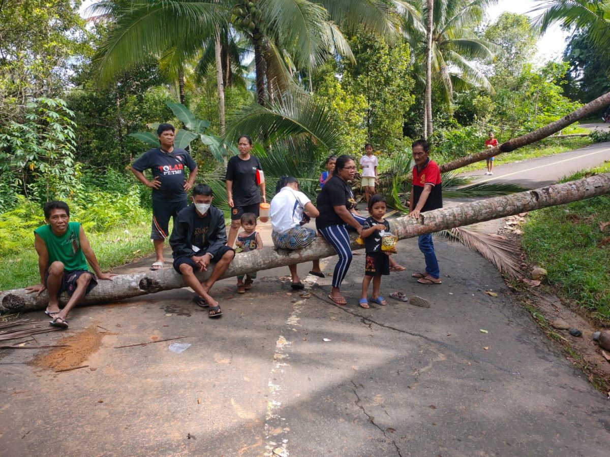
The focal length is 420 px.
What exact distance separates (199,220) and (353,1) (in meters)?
9.05

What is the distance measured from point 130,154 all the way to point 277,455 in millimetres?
14332

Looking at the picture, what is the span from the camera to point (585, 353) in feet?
12.5

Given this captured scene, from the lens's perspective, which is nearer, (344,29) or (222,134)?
(222,134)

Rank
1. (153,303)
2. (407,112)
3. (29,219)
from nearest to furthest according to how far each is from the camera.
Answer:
(153,303) < (29,219) < (407,112)

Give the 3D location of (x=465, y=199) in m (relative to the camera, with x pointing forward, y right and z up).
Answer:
(8.02, 3.10, 0.55)

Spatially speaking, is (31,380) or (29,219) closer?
(31,380)

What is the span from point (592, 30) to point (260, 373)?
11.6 metres

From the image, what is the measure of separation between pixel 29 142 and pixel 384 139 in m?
14.3

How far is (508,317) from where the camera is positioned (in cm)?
430

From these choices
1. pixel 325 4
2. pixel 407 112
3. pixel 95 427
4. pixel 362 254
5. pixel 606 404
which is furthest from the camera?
pixel 407 112

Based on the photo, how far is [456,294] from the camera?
15.9 feet

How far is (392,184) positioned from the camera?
8.03 m

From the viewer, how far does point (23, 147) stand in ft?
29.1

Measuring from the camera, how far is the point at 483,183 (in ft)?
23.7

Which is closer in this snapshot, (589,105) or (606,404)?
(606,404)

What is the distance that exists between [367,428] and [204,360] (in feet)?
4.59

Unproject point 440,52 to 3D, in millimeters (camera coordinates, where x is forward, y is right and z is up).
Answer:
(22609, 7379, 9622)

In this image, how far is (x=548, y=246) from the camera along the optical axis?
246 inches

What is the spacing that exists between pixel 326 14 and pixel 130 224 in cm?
708

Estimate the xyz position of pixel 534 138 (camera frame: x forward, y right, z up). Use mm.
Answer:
(6773, 3745, 1464)

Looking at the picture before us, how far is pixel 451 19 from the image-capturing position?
69.1 feet

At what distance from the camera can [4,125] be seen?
30.0 feet
